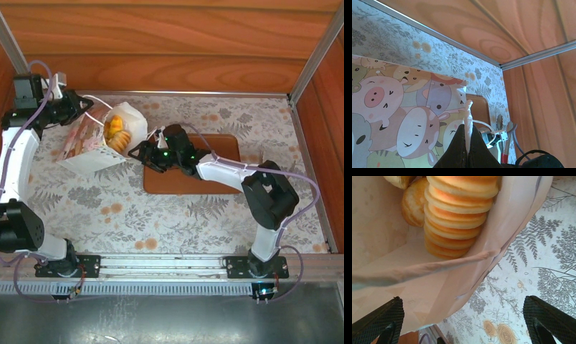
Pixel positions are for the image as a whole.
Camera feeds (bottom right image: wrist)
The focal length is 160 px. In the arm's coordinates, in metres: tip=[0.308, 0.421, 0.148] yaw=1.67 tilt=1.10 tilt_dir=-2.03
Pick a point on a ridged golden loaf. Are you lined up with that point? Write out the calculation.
Ridged golden loaf: pixel (460, 203)
Going straight down, the gripper lands at: (572, 282)
Gap right in the image ≈ -0.027 m
Gap up in the image ≈ 0.073 m
Image right, in the arm's axes = (cos(yaw), sin(yaw)) = (cos(1.67), sin(1.67)) = (-0.099, 0.995)
Image up, in the arm's axes = (-sin(yaw), cos(yaw)) = (-0.995, -0.099)
Move = gap right * image right + gap up * image up = -0.027 * (-0.099, 0.995) + 0.073 * (-0.995, -0.099) = (-0.070, -0.034) m
New position = tip + move = (0.308, 0.421) + (-0.070, -0.034) = (0.238, 0.387) m
Length of the move = sqrt((-0.070)^2 + (-0.034)^2) = 0.078 m
Lined up (within 0.02 m)? 0.078 >= 0.02, so no
